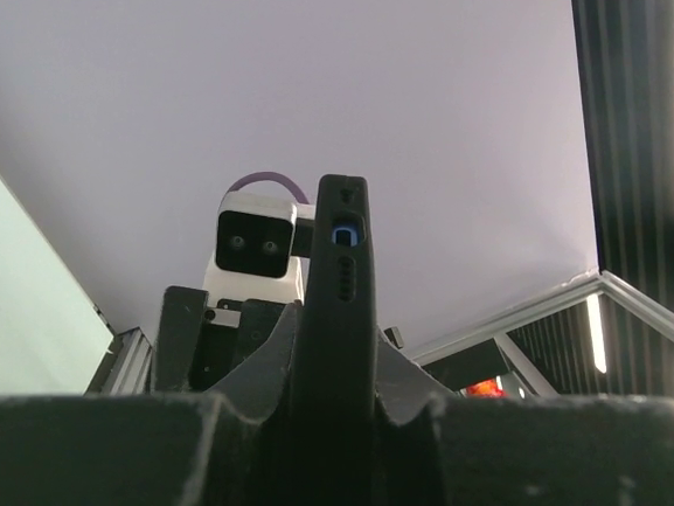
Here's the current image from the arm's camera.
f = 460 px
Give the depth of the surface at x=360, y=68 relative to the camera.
75.0 centimetres

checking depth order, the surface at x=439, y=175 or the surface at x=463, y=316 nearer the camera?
the surface at x=439, y=175

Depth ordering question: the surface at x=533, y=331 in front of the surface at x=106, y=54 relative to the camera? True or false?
false

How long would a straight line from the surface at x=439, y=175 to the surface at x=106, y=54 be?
58.3 centimetres

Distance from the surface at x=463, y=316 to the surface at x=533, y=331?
390.5 centimetres

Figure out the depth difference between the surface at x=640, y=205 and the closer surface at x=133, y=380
169.0 centimetres

